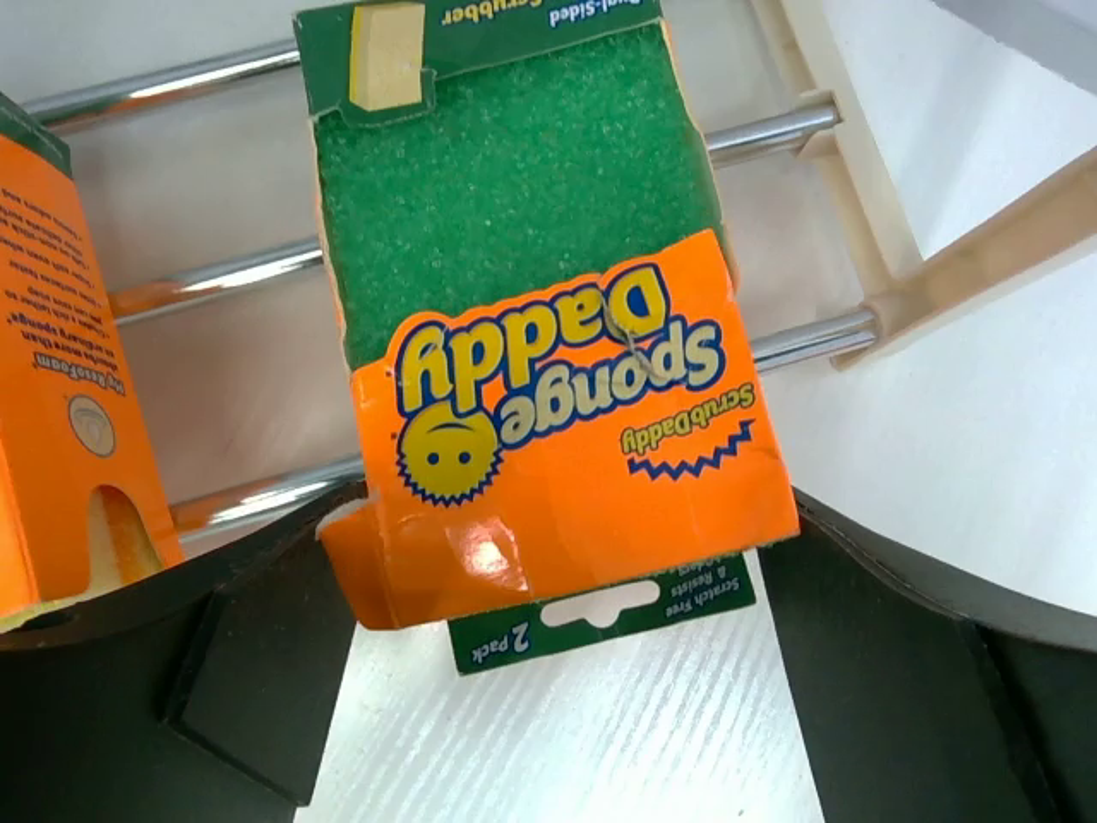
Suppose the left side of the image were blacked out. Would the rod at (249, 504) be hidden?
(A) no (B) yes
B
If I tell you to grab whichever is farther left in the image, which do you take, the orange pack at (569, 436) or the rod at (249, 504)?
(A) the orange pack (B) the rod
B
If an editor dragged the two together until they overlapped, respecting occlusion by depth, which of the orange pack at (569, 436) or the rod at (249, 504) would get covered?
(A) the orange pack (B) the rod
B
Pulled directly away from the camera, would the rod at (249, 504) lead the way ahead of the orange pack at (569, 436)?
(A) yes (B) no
A
